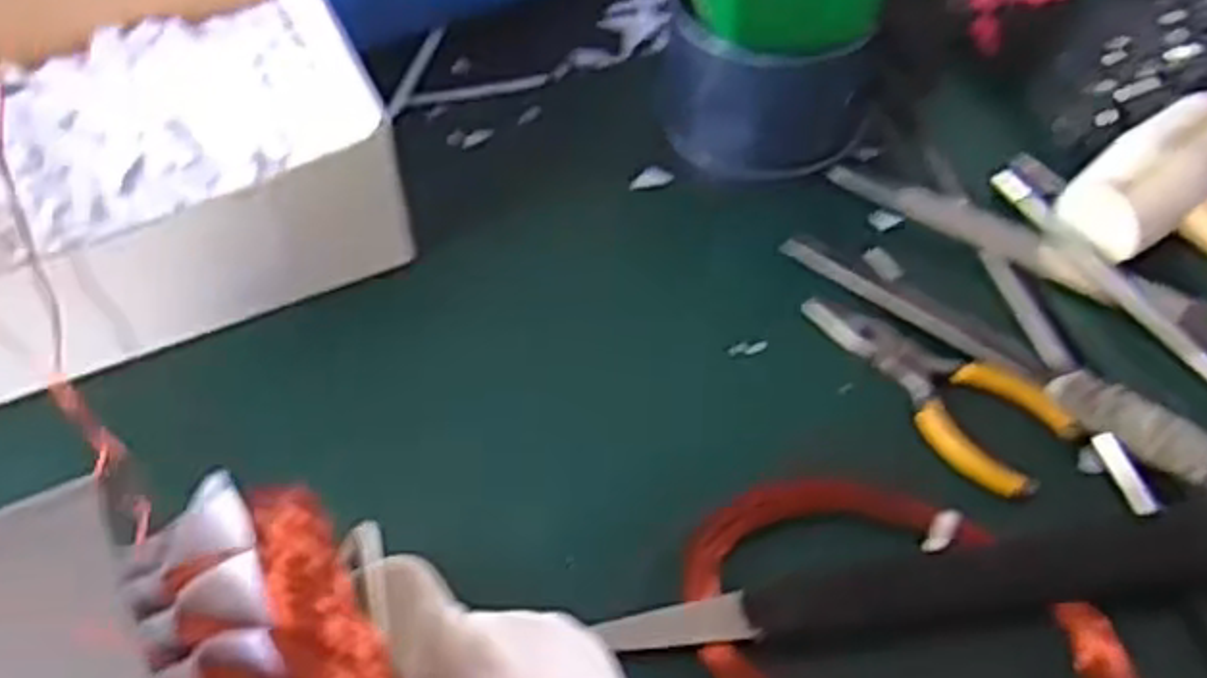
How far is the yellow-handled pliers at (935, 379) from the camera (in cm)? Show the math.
Edges: (811, 298), (1026, 498)
Actual span across the line of sight ~ 12.2 cm
Apparent span = sqrt((1026 - 811)**2 + (498 - 298)**2) = 294 px
Focal length ~ 1200 px
Depth = focal length * actual span / apparent span = 1200 * 12.2 / 294 = 49.8 cm
